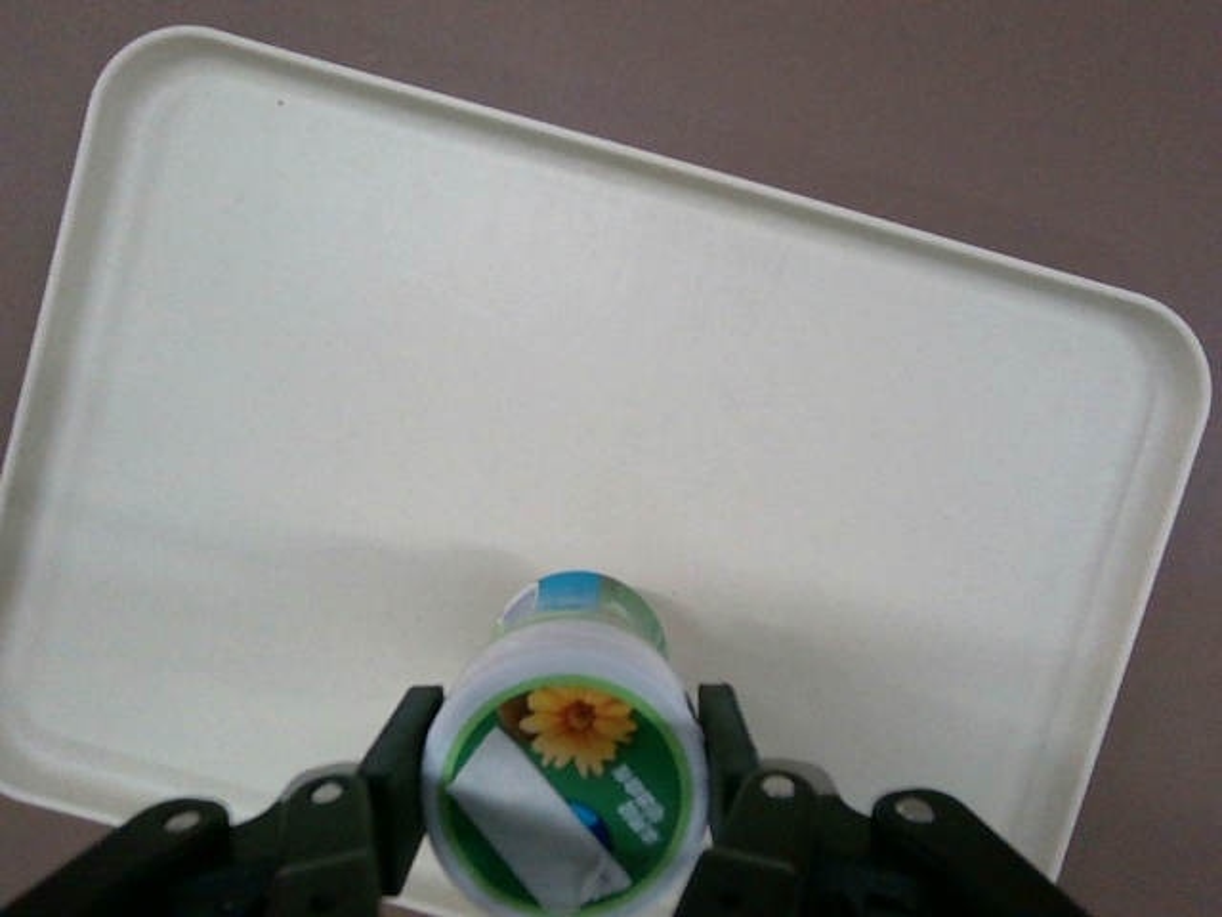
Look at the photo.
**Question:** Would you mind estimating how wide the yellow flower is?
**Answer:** 1.7 cm

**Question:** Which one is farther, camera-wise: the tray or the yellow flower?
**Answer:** the tray

